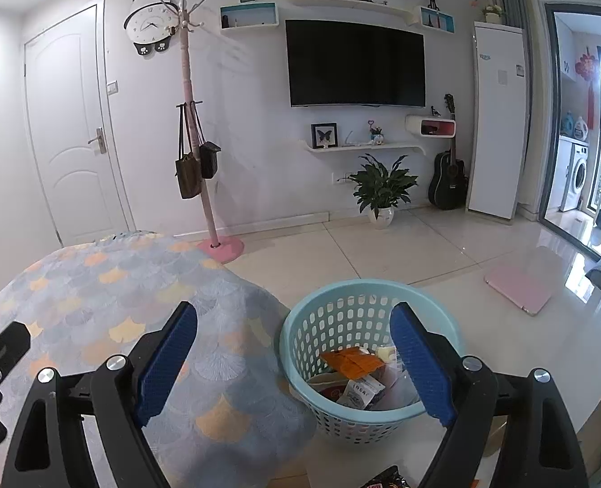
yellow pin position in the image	not in frame
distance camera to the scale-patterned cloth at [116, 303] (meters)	0.34
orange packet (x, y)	[352, 362]
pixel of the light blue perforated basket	[343, 303]
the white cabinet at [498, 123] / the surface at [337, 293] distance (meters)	2.22
